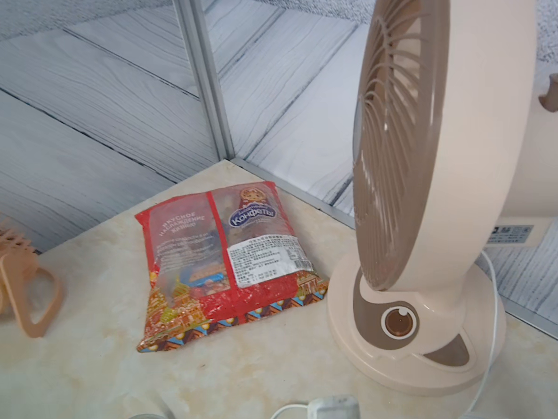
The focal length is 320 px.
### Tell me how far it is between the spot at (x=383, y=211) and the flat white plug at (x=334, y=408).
14.0 cm

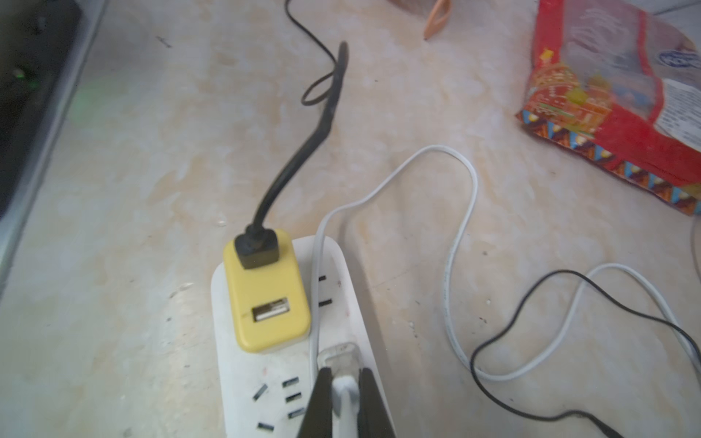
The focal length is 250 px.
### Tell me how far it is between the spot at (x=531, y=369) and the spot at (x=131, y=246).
27.1 cm

